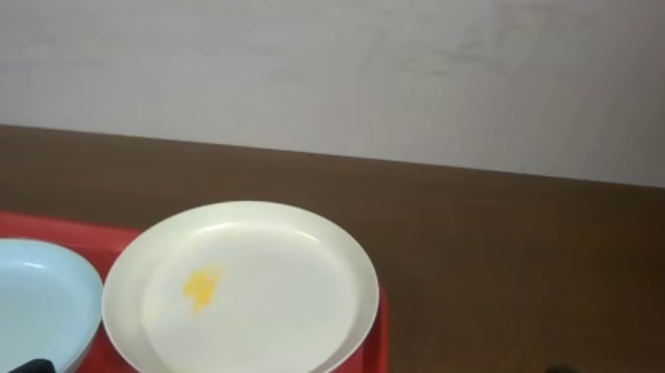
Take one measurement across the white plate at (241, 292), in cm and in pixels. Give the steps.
True span ≈ 18.3 cm
Edge pixels: (103, 300), (378, 300)
Apparent span = 378 - 103 = 275 px
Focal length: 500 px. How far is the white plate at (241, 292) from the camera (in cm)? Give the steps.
Distance from the camera = focal length × true span / apparent span = 500 × 18.3 / 275 = 33.3 cm
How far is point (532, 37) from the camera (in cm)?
53.2
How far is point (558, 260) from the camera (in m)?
0.444
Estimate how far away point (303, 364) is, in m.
0.310
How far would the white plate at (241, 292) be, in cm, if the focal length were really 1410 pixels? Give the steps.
Distance from the camera = focal length × true span / apparent span = 1410 × 18.3 / 275 = 93.8 cm
